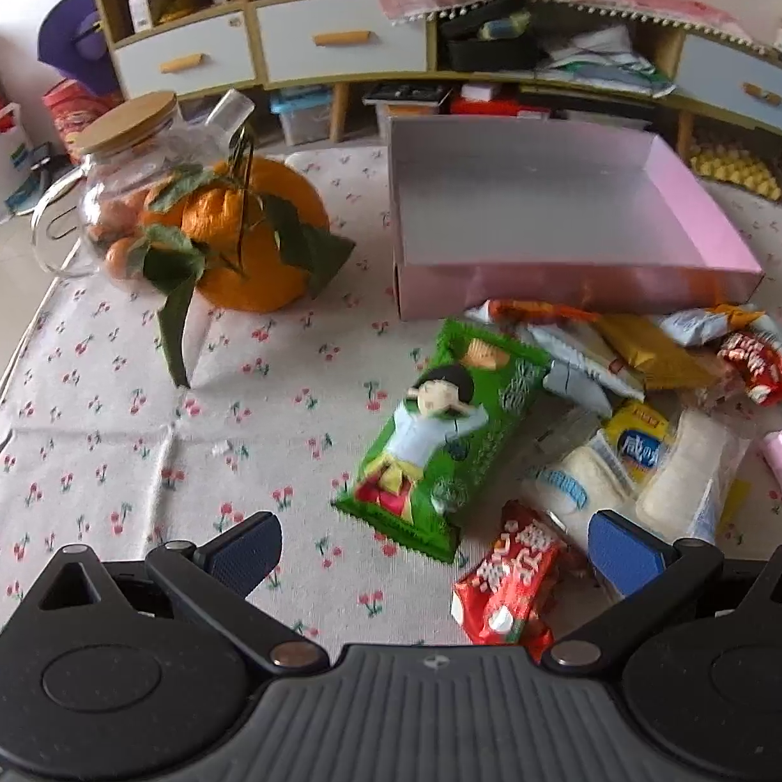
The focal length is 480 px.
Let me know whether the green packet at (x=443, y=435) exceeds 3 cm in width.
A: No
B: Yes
B

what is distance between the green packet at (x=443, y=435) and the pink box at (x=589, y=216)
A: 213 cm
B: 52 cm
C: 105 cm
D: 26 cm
D

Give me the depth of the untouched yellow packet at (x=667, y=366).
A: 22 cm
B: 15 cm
A

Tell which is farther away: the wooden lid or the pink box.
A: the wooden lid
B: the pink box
B

